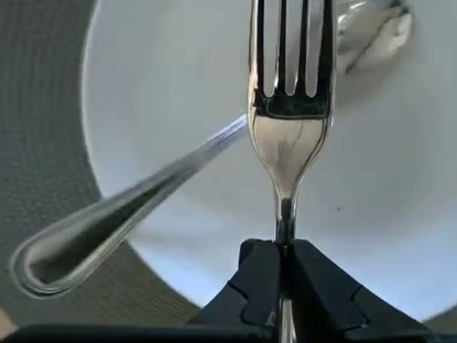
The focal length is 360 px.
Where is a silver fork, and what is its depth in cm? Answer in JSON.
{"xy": [290, 113], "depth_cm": 10.1}
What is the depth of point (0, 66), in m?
0.184
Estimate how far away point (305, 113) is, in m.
0.100
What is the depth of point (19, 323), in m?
0.207
